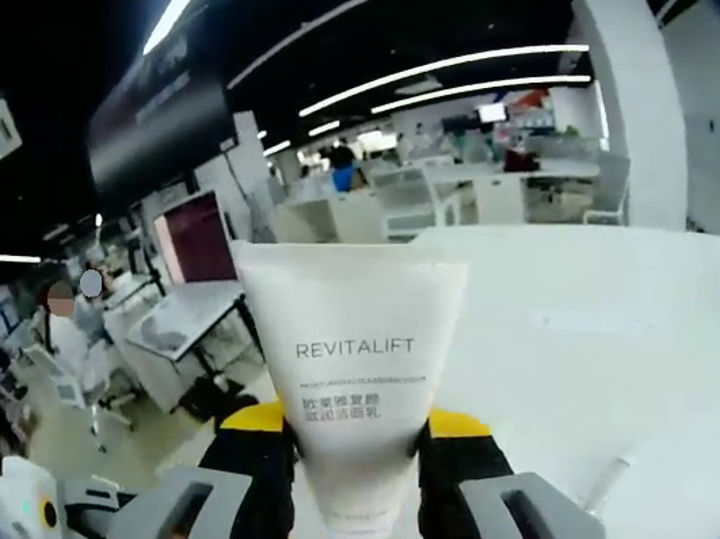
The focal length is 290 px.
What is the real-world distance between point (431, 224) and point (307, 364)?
77.74 inches

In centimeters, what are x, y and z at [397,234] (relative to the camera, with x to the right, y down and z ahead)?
(28.3, -25.7, 211.2)

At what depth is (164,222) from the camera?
0.662 meters

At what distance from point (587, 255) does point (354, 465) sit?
835 mm

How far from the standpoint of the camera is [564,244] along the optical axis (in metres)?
0.703

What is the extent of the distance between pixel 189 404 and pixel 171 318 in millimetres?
1213

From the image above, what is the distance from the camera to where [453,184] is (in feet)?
7.133

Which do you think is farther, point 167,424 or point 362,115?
point 362,115

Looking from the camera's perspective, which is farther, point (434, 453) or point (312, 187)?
point (312, 187)

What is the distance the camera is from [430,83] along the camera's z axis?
4.521 meters

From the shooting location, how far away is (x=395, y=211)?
2070mm

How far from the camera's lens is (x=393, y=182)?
1934 mm

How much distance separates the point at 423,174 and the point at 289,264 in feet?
6.031

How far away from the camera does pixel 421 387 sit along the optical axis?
7.5 cm

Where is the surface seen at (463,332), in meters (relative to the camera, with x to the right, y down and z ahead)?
(0.194, 0.118, 0.507)

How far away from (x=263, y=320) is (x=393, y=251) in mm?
36

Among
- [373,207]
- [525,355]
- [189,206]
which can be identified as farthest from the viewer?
[373,207]

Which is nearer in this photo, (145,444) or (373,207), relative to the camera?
(145,444)

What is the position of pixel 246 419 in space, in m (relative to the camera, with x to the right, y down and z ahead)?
(-0.038, 0.050, 0.081)

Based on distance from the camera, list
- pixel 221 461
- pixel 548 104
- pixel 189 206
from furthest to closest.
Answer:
pixel 548 104 → pixel 189 206 → pixel 221 461

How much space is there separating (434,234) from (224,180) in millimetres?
3849

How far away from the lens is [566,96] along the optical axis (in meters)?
3.371

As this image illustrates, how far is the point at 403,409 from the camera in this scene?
3.03 inches
